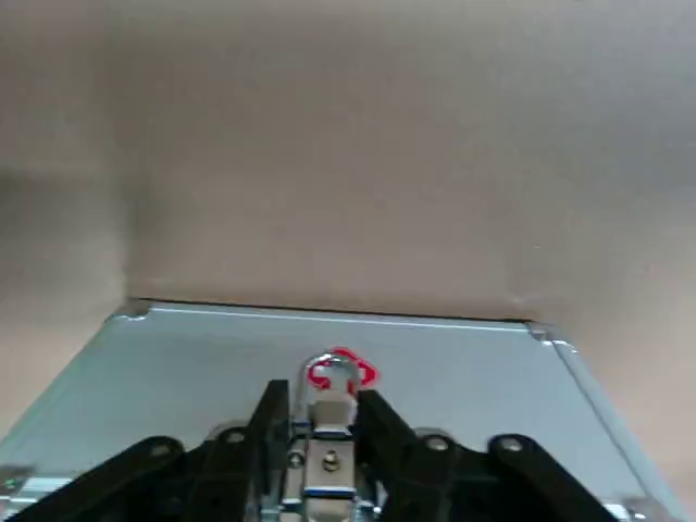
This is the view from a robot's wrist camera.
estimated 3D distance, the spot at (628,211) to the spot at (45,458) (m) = 0.27
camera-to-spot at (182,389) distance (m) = 0.18
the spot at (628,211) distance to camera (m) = 0.21
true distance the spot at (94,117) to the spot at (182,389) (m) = 0.13
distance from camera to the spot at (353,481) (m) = 0.13
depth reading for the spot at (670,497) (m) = 0.15
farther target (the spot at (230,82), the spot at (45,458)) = spot at (230,82)
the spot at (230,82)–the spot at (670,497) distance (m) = 0.23
